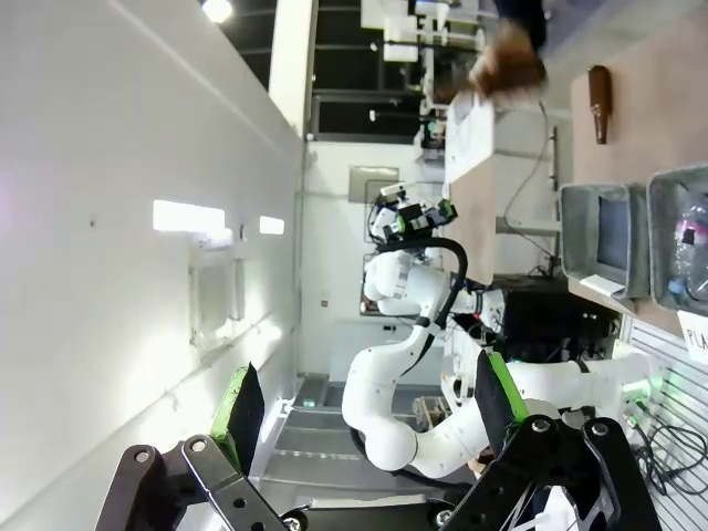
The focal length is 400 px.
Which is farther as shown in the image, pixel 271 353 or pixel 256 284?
pixel 271 353

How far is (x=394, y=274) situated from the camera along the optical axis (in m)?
0.932

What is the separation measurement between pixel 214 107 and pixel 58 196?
5.259 ft

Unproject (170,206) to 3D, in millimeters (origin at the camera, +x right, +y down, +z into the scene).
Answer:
(-1044, -377, 2113)

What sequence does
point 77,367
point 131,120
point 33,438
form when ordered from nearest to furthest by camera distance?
point 33,438 → point 77,367 → point 131,120

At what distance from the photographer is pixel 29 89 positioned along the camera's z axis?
971 millimetres

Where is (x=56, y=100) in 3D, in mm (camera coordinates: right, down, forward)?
(-1133, -657, 1130)

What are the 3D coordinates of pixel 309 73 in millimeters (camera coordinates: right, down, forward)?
(-591, -2615, 4835)

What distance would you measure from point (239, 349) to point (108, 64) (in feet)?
7.779

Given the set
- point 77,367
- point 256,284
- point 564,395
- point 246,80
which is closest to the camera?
point 564,395

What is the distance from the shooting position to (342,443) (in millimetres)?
4076

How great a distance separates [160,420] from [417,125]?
4.750 m

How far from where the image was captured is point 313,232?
5296 millimetres

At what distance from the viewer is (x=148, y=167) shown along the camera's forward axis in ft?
6.125

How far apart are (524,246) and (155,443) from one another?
271.6 cm

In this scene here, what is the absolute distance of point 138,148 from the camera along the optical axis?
5.750 ft

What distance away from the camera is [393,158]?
5.264 meters

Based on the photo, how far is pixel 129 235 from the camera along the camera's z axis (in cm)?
174.2

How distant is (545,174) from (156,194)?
2.591 metres

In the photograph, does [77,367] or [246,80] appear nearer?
[77,367]

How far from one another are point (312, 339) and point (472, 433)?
473.1cm

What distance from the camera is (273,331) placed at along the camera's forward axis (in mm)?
4196
